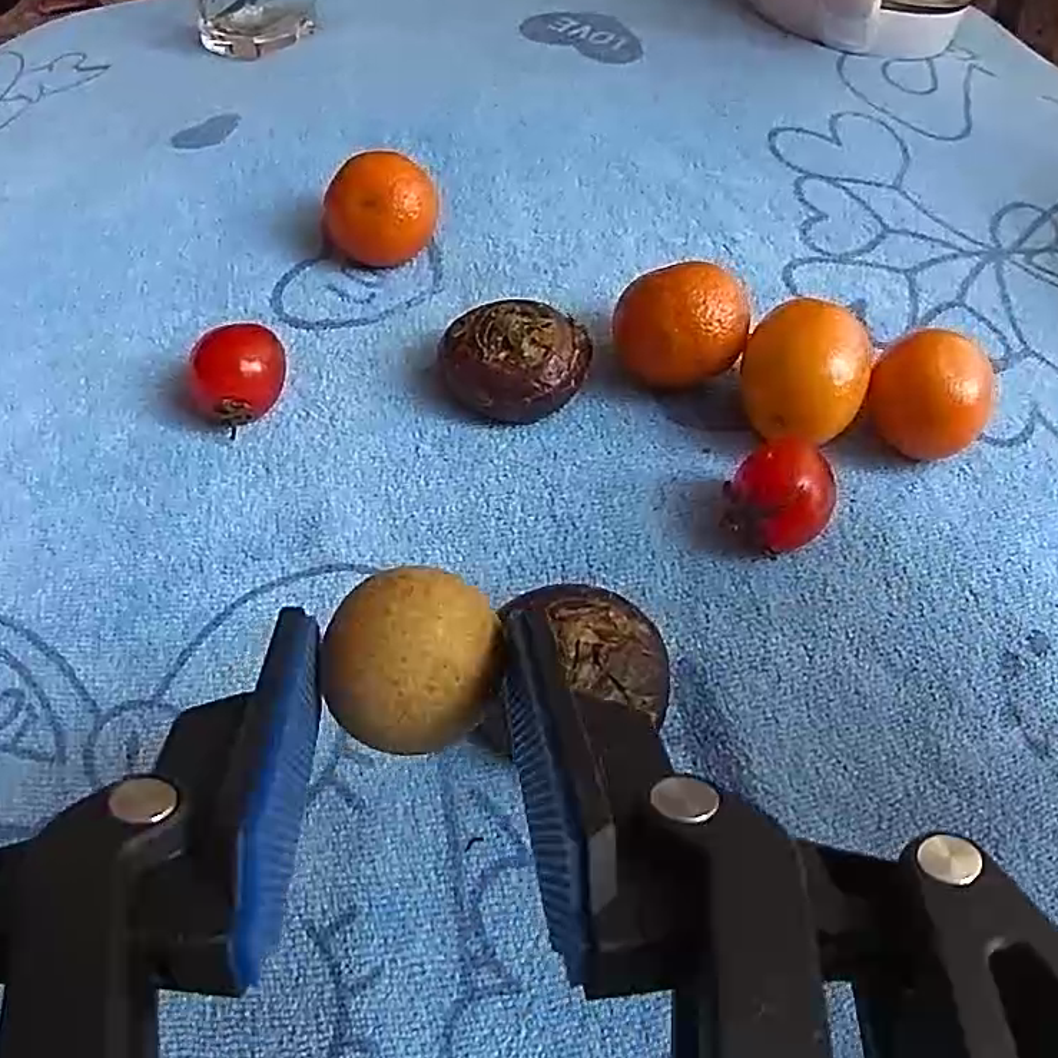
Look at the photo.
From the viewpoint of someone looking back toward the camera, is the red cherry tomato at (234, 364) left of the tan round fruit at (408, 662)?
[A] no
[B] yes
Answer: A
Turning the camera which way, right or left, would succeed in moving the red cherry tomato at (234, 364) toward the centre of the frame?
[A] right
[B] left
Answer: B
